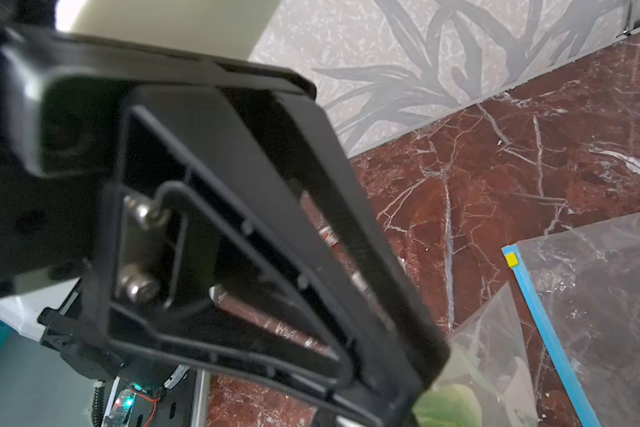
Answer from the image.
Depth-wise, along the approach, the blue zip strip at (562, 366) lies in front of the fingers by 15.8cm.
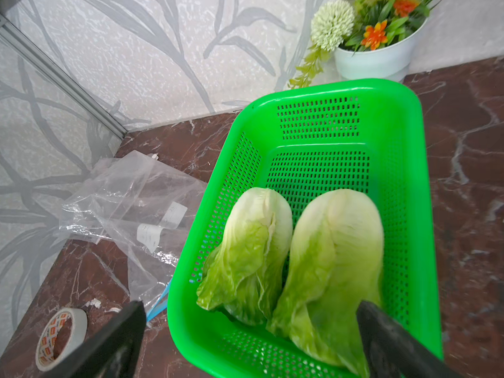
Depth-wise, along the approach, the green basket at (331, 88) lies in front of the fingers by 30.0cm.
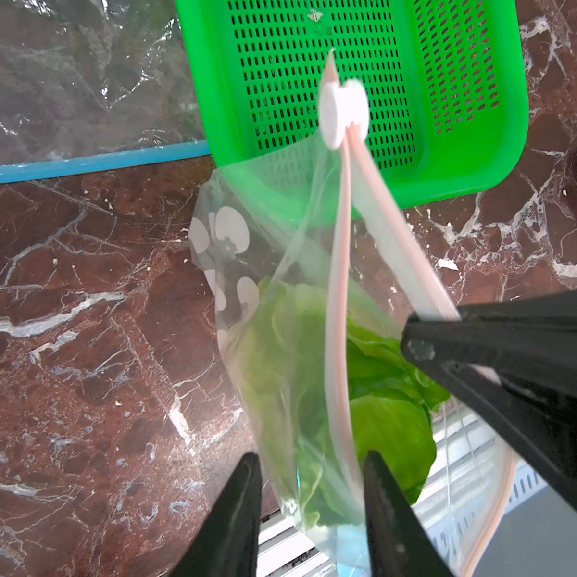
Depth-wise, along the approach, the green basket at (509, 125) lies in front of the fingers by 24.2cm.
